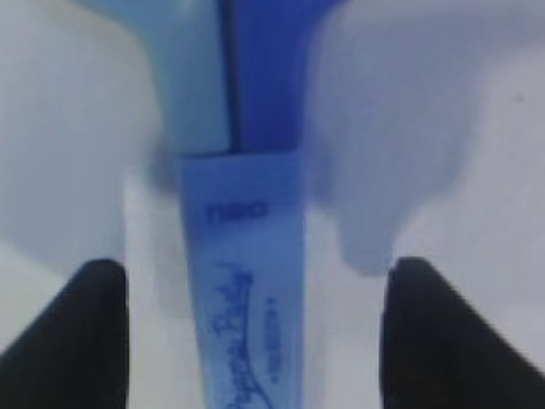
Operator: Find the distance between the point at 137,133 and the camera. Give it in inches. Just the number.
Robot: 4.8
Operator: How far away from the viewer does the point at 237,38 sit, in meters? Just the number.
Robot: 0.109
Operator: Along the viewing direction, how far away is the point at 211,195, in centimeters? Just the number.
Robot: 12.0
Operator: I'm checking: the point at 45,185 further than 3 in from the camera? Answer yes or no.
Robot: Yes
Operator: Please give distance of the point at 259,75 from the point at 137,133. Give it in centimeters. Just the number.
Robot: 2.2
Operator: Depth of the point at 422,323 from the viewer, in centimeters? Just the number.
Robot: 10.2
